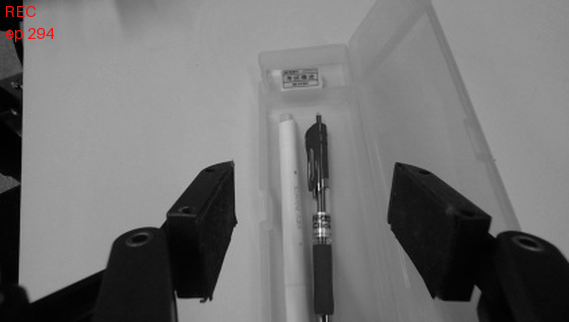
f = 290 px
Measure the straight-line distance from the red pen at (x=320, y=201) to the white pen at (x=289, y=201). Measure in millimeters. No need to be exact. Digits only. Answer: 20
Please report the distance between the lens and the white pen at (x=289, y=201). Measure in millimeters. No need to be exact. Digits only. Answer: 192
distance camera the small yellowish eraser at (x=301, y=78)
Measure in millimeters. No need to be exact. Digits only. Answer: 227
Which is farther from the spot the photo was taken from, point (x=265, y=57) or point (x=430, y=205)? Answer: point (x=265, y=57)
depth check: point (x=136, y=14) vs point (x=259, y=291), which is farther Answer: point (x=136, y=14)
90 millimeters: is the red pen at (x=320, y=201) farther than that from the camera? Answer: yes
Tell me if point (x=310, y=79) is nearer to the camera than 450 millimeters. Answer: yes
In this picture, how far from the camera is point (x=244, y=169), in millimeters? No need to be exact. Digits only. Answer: 214
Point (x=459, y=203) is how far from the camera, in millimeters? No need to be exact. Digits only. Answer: 72
